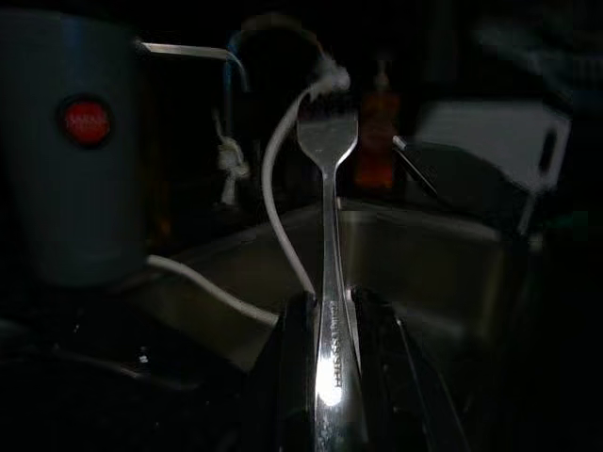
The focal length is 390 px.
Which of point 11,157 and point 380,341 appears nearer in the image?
point 380,341

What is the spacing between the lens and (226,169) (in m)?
0.576

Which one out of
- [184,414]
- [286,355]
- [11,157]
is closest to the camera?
[286,355]

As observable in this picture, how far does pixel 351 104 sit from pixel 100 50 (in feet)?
0.903

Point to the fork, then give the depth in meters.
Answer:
(326,189), 0.128 meters

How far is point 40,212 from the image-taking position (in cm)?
33.7

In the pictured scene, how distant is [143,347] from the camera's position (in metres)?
0.283

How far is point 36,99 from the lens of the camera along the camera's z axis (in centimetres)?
30.7

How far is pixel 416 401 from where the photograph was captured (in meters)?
0.067

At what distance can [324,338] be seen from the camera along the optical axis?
9.0 centimetres

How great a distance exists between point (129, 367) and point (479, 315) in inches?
22.63

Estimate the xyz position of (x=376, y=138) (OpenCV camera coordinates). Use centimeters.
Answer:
(15.4, -17.3, 77.3)

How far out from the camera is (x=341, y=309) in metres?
0.096

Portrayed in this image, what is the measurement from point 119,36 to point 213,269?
29.4 centimetres

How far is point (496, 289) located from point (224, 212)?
458 millimetres

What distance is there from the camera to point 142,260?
412 mm

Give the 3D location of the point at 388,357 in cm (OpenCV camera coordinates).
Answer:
(1.8, 2.8, 7.6)

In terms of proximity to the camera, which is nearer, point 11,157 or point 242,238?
point 11,157
